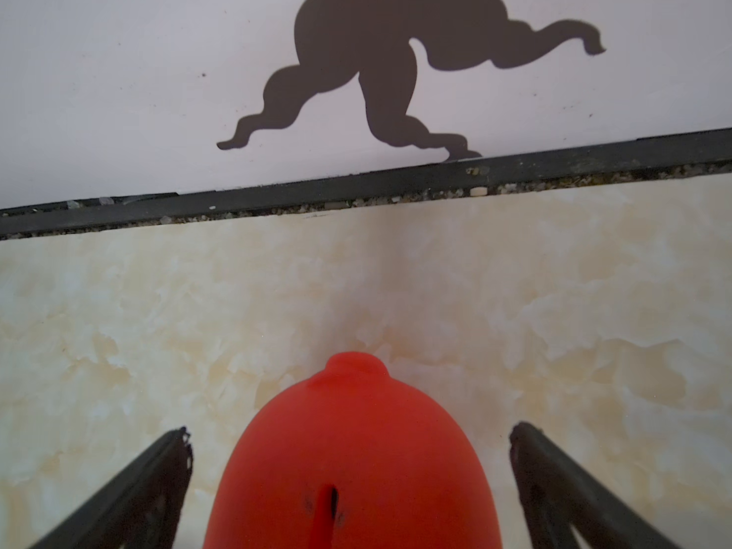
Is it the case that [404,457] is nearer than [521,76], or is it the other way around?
[404,457]

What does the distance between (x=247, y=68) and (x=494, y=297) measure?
0.20 m

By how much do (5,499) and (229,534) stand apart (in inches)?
9.35

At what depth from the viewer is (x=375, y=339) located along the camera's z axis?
20.1cm

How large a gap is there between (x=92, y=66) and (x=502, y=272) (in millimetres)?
280

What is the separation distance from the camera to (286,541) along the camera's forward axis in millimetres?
85

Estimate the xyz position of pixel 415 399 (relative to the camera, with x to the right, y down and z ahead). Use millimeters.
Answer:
(16, 38, 113)

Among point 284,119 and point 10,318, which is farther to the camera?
point 10,318

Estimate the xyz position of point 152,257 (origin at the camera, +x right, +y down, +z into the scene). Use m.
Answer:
(-0.168, -0.013, 0.252)

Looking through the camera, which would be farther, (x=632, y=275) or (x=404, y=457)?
(x=632, y=275)

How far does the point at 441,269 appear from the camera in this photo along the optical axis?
0.21 metres

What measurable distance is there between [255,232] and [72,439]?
6.85 inches

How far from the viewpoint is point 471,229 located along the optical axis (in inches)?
8.40

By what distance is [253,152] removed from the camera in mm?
252

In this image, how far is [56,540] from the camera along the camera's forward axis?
0.06m

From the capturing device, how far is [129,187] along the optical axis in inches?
11.37

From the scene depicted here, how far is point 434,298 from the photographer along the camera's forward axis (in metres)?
0.20

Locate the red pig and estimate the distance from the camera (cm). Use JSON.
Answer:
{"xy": [350, 449], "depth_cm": 9.5}
